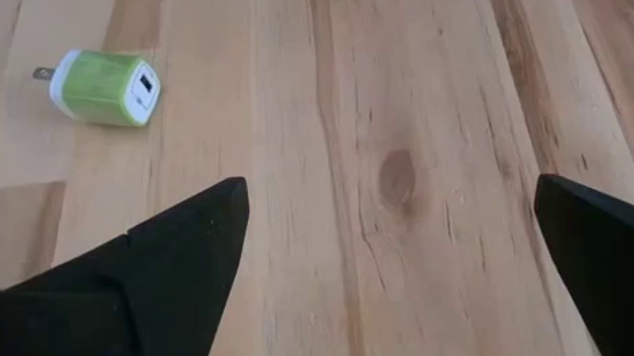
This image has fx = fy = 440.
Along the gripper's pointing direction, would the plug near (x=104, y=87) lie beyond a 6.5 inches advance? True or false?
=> false
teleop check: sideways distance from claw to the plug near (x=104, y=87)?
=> 4.9 inches to the left
